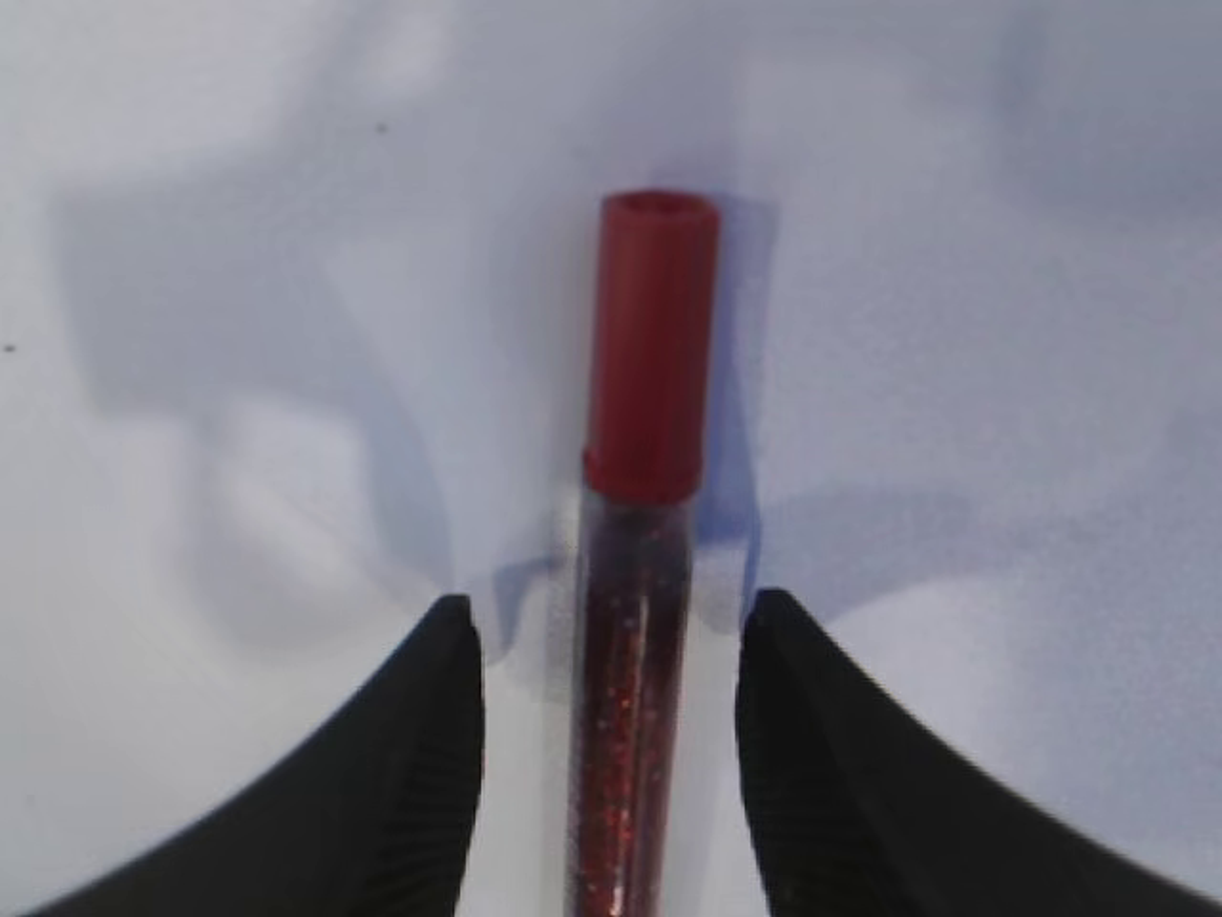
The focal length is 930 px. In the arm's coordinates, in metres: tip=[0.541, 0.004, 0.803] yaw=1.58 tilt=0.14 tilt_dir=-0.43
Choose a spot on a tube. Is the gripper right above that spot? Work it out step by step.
Tube: pixel (634, 652)
Spot straight below the gripper: (606, 620)
Offset right in the image ≈ 0.004 m
Offset up in the image ≈ 0.000 m
Image right, in the arm's axes = (cos(yaw), sin(yaw)) = (cos(1.58), sin(1.58)) = (-0.009, 1.000)
Image up, in the arm's axes = (-sin(yaw), cos(yaw)) = (-1.000, -0.009)
Move = offset right * image right + offset up * image up = 0.004 * (-0.009, 1.000) + 0.000 * (-1.000, -0.009) = (0.000, 0.004) m
New position = tip + move = (0.541, 0.004) + (0.000, 0.004) = (0.541, 0.008) m
Distance to move = sqrt(0.000^2 + 0.004^2) = 0.004 m
Lined up (within 0.02 m)? 0.004 < 0.02, so yes
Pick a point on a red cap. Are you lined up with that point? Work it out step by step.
Red cap: pixel (650, 344)
Spot straight below the gripper: (606, 620)
Offset right in the image ≈ 0.004 m
Offset up in the image ≈ 0.041 m
Image right, in the arm's axes = (cos(yaw), sin(yaw)) = (cos(1.58), sin(1.58)) = (-0.009, 1.000)
Image up, in the arm's axes = (-sin(yaw), cos(yaw)) = (-1.000, -0.009)
Move = offset right * image right + offset up * image up = 0.004 * (-0.009, 1.000) + 0.041 * (-1.000, -0.009) = (-0.041, 0.004) m
New position = tip + move = (0.541, 0.004) + (-0.041, 0.004) = (0.500, 0.008) m
Distance to move = sqrt((-0.041)^2 + 0.004^2) = 0.041 m
Lined up (within 0.02 m)? 0.041 >= 0.02, so no
